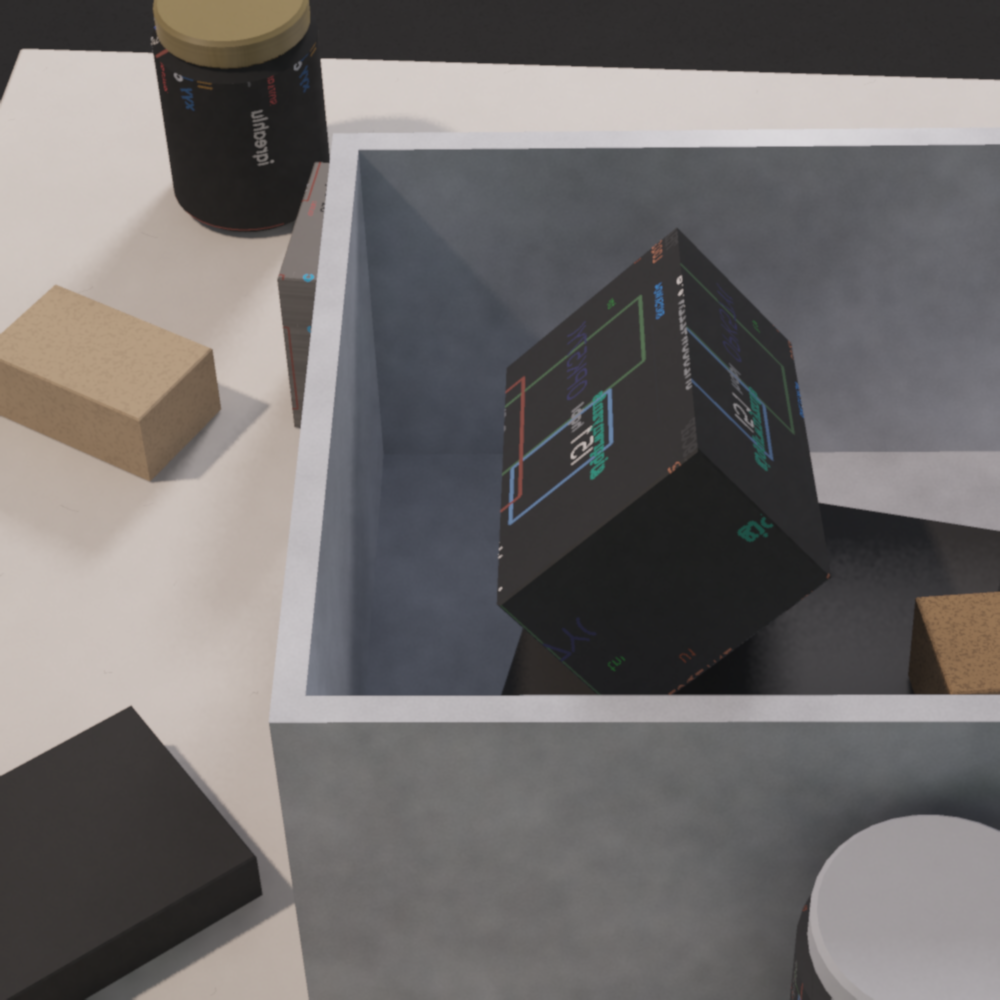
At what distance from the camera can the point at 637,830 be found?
2.673ft

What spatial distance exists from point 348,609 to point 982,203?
30.1 cm

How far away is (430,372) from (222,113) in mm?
184

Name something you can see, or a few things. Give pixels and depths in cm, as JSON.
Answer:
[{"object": "jar", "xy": [240, 107], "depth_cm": 115.5}]

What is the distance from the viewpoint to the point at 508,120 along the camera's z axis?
1.273 m

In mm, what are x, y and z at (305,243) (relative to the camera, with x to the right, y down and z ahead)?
(-83, -110, 1071)

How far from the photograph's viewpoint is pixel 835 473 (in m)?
1.085

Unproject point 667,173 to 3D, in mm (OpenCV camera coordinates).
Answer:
(66, -129, 987)

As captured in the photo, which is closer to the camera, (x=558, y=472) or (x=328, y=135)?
(x=558, y=472)

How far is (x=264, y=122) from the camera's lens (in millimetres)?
1165

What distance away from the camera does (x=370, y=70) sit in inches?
51.42

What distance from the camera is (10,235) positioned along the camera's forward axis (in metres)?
1.219

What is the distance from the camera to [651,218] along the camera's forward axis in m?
1.003

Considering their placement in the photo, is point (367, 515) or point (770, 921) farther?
point (367, 515)

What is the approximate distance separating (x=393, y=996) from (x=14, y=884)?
0.147 meters

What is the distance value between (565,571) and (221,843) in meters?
0.200

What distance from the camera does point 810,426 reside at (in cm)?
108.3

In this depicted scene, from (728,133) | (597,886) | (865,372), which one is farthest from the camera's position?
(865,372)
